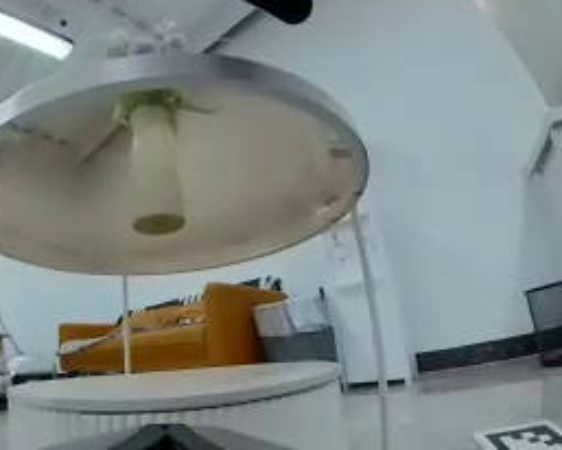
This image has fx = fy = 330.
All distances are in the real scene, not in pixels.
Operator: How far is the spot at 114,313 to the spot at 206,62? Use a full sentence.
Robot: Going straight from the spot at 114,313 to the spot at 206,62 covers 2.98 meters.
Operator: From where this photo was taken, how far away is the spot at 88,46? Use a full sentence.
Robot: The picture puts the spot at 88,46 at a depth of 2.40 meters.
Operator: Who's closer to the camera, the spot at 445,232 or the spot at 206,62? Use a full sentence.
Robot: When the spot at 445,232 and the spot at 206,62 are compared by distance to the camera, the closer is the spot at 206,62.
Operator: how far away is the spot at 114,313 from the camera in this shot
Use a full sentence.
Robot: From where the picture was taken, the spot at 114,313 is about 2.67 meters away.
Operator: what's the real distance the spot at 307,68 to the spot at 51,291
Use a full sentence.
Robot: The spot at 307,68 and the spot at 51,291 are 3.13 meters apart.
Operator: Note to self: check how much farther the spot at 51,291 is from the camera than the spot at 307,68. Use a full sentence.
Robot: Relative to the spot at 307,68, the spot at 51,291 is further back by 0.54 meters.
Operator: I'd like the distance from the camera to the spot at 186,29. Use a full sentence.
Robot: The spot at 186,29 appears at a camera distance of 2.66 meters.
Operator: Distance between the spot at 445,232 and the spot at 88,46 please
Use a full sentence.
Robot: Going straight from the spot at 445,232 to the spot at 88,46 covers 2.97 meters.
